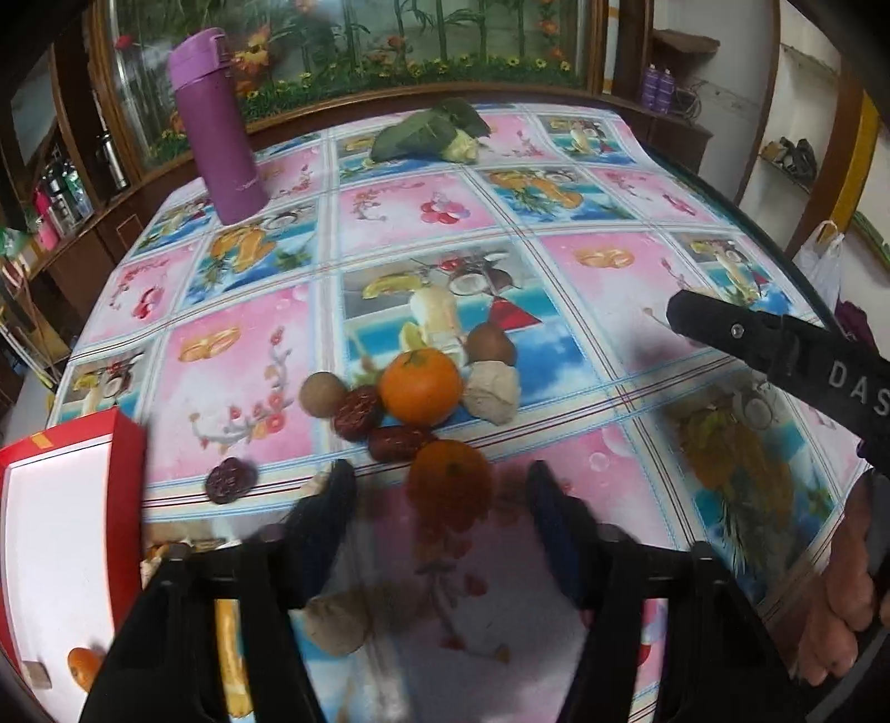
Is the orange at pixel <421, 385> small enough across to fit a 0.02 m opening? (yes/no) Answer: no
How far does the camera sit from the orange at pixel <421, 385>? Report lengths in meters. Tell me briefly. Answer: That's 0.138 m.
